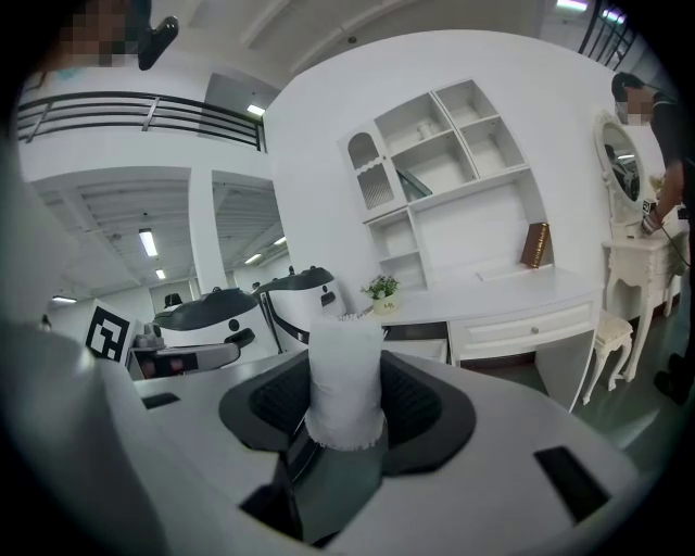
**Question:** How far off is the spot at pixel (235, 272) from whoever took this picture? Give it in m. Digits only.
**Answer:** 6.123

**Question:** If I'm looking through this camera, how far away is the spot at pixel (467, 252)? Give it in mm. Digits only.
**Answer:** 903

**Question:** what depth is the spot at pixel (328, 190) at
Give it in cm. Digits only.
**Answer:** 136.9

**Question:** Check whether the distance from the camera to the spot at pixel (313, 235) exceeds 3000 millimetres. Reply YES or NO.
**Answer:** NO

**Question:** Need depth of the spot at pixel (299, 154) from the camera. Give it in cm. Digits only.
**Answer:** 149.5

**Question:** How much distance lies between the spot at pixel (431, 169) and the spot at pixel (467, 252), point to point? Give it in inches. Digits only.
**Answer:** 23.3

